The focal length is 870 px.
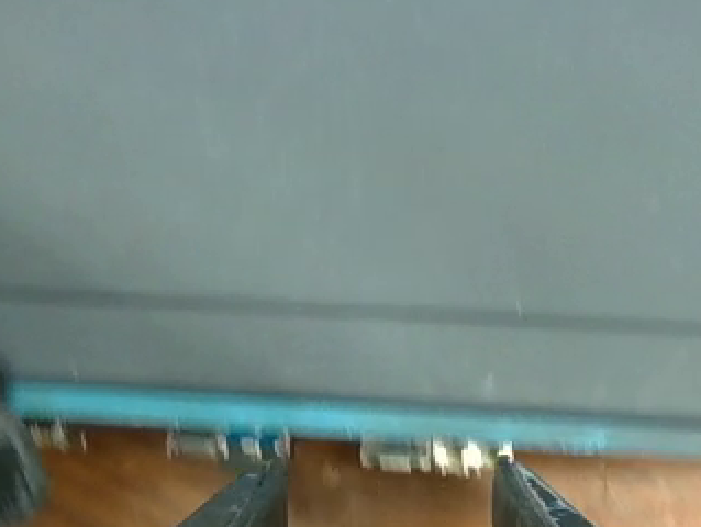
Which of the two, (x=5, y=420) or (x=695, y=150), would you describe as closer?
(x=5, y=420)

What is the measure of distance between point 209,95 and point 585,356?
0.262ft

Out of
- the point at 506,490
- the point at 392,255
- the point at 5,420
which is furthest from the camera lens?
the point at 392,255

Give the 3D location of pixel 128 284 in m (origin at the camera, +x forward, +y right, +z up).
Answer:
(0.153, -0.038, -0.004)

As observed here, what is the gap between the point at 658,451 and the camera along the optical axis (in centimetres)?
13.4

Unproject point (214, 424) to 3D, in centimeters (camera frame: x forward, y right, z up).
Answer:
(14.5, -2.3, -2.7)

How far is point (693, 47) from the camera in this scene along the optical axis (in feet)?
0.491

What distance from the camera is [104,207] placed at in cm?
15.7

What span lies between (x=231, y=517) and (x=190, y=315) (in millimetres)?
47

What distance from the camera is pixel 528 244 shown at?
0.476 ft

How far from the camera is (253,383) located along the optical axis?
0.477 ft

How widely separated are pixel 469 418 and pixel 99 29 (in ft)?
0.318

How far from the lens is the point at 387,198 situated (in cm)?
15.0

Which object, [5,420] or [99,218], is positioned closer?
[5,420]

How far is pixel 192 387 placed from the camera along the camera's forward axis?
14.7 centimetres

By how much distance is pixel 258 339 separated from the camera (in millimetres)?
147

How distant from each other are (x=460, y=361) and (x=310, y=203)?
38mm

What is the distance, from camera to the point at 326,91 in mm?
157

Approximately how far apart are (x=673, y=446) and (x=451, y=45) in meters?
0.078

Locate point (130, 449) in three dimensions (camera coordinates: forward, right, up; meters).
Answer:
(0.190, -0.048, -0.041)

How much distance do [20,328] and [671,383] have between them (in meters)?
0.111

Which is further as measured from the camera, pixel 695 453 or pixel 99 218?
pixel 99 218

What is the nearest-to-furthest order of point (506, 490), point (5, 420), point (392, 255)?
point (5, 420)
point (506, 490)
point (392, 255)
